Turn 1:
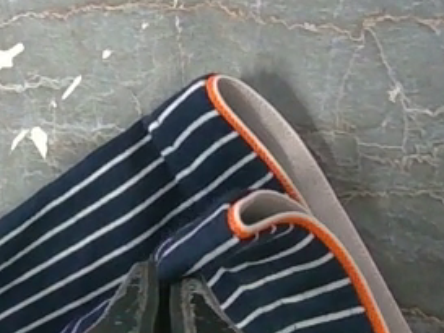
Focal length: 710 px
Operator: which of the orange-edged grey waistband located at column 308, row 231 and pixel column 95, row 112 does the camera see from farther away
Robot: Pixel column 95, row 112 is the farther one.
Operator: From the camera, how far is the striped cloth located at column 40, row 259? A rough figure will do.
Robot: 18cm or so.
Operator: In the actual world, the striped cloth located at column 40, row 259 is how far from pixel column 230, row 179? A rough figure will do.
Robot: Around 6cm, point to point.
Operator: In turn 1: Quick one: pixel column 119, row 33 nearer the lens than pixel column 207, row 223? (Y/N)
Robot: N.
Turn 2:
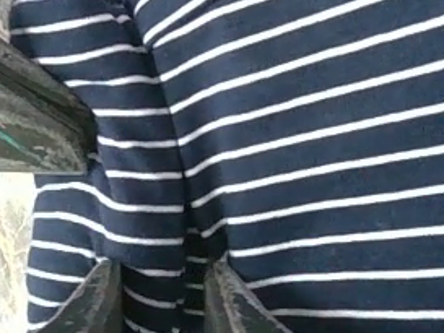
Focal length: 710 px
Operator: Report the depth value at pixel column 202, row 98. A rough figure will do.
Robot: Roughly 14cm.
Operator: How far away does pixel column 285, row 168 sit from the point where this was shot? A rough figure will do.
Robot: 13cm or so.
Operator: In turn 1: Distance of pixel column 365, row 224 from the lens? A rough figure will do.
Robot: Roughly 16cm.
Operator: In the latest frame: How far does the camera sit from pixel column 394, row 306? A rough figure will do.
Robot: I'd estimate 12cm.
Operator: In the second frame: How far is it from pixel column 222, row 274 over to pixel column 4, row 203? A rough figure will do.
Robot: Approximately 11cm.
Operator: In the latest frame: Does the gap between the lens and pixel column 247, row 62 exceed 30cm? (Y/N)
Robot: N.
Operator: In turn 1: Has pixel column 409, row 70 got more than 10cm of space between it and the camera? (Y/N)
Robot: Y.
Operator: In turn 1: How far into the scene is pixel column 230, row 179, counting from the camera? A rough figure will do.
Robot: About 16cm.
